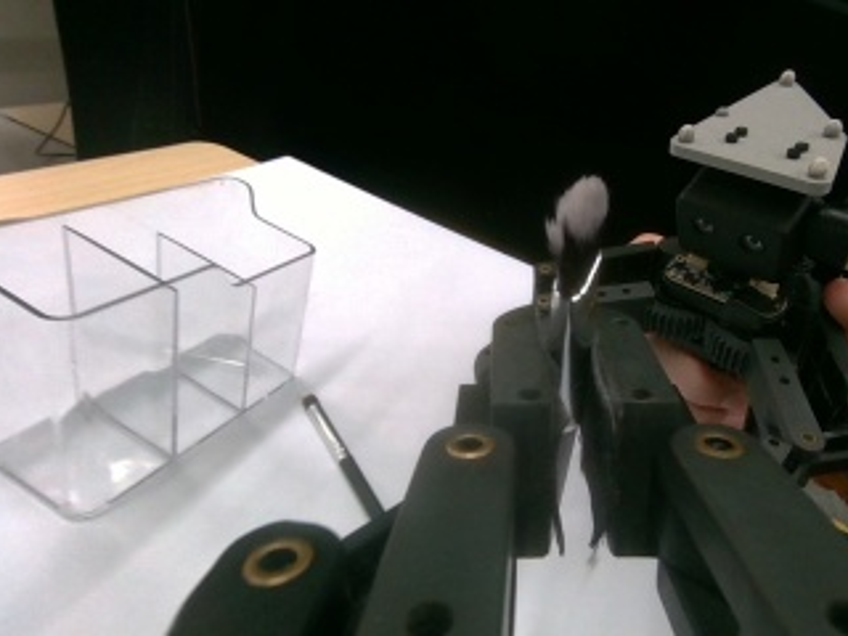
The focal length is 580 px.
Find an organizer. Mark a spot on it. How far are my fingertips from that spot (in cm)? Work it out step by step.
Where the fingertips would meet: pixel (555, 356), depth: about 11.4 cm
Organizer: pixel (125, 303), depth: about 19.4 cm
Ahead = object depth - fingertip depth = 19.4 - 11.4 = 8.0 cm
Right of the fingertips: about -13.9 cm
Down from the fingertips: about -1.3 cm
Distance = sqrt(ahead^2 + right^2 + down^2) = sqrt(8.0^2 + (-13.9)^2 + (-1.3)^2) = 16.1 cm
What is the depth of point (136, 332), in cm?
20.4
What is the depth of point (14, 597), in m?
0.199
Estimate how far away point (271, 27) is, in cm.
105.0
